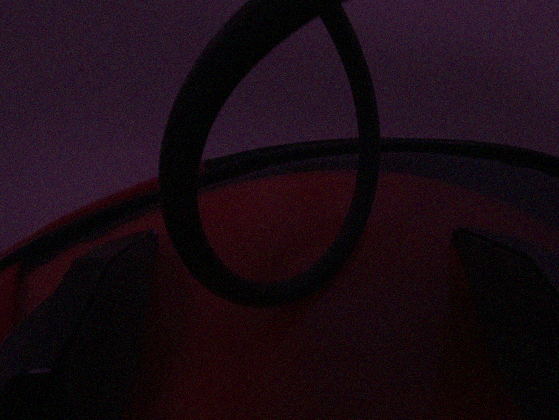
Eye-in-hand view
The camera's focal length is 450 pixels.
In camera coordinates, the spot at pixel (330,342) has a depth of 92 mm.
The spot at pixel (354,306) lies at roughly 97 mm from the camera.
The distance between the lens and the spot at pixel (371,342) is 93 mm.
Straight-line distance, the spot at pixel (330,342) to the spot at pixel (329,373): 6 mm.
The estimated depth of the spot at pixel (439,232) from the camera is 110 mm.
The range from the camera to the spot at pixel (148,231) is 97 mm.
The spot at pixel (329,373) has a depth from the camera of 88 mm.
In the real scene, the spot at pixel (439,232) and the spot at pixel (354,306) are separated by 30 mm, point to point.
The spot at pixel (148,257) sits 94 mm from the camera.
